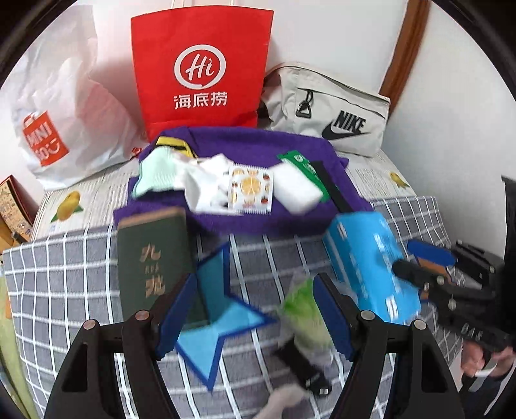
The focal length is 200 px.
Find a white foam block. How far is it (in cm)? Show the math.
Location: (298, 186)
Endpoints: (271, 167), (312, 208)
Span in pixels = sqrt((312 - 271)^2 + (208 - 167)^2) = 58 px
Real span: about 8.6 cm
Depth = focal length * real span / span in pixels = 200 * 8.6 / 58 = 29.7 cm
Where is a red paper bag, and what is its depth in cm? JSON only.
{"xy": [203, 71], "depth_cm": 24.6}
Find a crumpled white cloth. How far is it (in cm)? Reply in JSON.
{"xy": [206, 180], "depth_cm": 25.7}
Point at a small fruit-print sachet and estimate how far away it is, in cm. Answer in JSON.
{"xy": [250, 188], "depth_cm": 26.5}
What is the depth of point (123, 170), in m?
0.297
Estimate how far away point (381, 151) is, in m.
0.490
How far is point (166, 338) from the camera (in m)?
0.066
